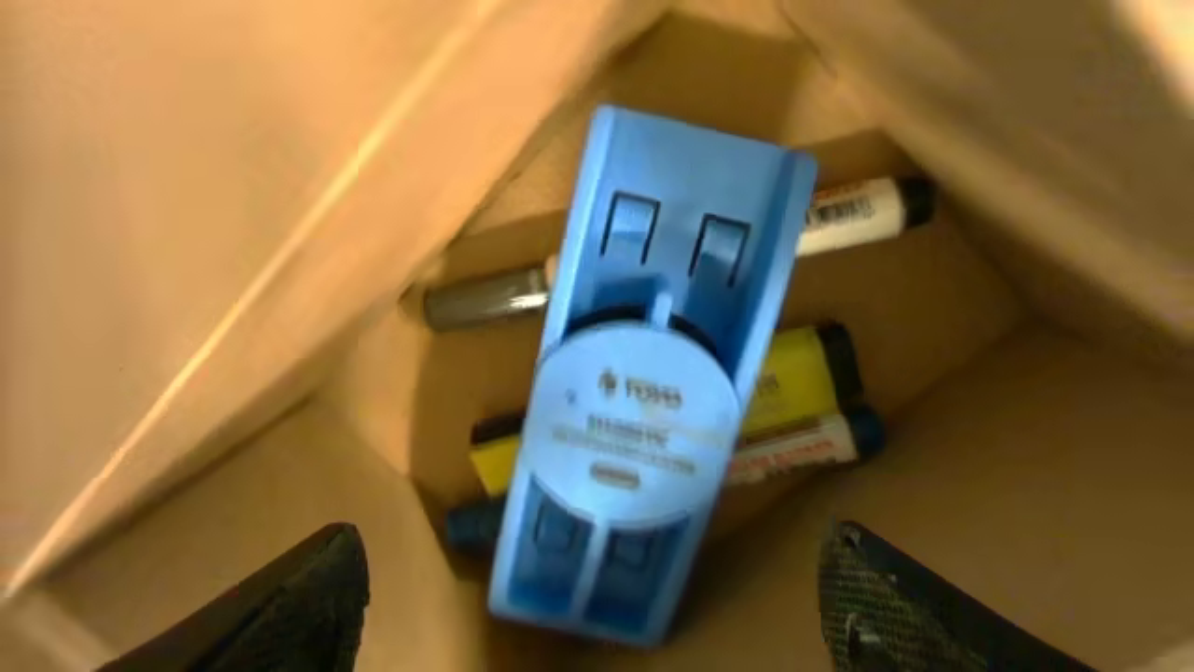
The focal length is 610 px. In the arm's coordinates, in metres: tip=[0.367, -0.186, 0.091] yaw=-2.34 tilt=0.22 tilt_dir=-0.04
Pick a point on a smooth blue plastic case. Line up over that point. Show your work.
Smooth blue plastic case: pixel (644, 430)
Where the gripper would land: (627, 413)
Offset right in the picture ≈ 0.004 m
Offset up in the picture ≈ -0.004 m
Picture right, in the arm's axes = (cos(yaw), sin(yaw)) = (cos(-2.34), sin(-2.34)) = (-0.696, -0.718)
Picture up, in the arm's axes = (-sin(yaw), cos(yaw)) = (0.718, -0.696)
Move = offset right × picture right + offset up × picture up = 0.004 × (-0.696, -0.718) + (-0.004) × (0.718, -0.696) = (-0.006, 0.000) m
New position = tip + move = (0.367, -0.186) + (-0.006, 0.000) = (0.361, -0.186) m
Distance to move = √((-0.006)² + 0.000²) = 0.006 m
Already lined up (within 0.02 m)? 0.006 < 0.02, so yes
